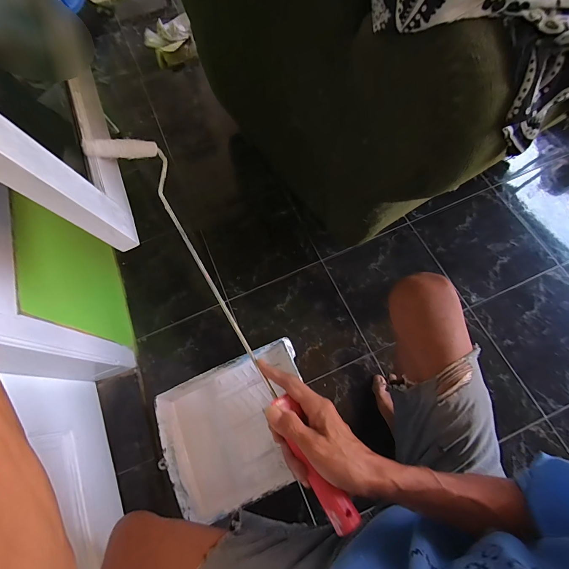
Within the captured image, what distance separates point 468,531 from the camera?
31.6 cm

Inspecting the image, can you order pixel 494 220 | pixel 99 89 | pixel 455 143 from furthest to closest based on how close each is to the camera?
pixel 99 89 → pixel 494 220 → pixel 455 143

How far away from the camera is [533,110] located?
13.72 inches

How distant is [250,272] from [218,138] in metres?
0.758

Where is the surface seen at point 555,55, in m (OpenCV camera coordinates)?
(0.301, -0.255, 0.338)

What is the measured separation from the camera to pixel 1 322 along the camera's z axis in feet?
1.534

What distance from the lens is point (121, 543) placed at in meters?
0.428

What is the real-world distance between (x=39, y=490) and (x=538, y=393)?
95.5 cm

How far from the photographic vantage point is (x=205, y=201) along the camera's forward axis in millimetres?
1089

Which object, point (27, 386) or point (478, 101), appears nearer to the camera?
point (478, 101)

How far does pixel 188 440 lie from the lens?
0.742m

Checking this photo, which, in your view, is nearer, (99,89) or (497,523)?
(497,523)

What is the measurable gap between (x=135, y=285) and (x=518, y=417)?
3.513 feet

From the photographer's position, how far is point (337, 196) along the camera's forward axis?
683mm

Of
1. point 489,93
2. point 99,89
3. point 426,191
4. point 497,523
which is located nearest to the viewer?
point 497,523

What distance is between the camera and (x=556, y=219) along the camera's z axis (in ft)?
3.229

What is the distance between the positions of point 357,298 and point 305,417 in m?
0.578

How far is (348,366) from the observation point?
792mm

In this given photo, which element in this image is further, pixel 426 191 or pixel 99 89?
pixel 99 89

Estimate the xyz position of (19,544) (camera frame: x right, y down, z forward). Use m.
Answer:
(-0.175, 0.172, 0.201)

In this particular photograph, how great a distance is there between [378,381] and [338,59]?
2.206ft

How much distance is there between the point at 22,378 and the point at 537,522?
2.726ft

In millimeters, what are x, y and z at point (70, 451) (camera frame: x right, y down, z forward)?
(-444, 347, 631)
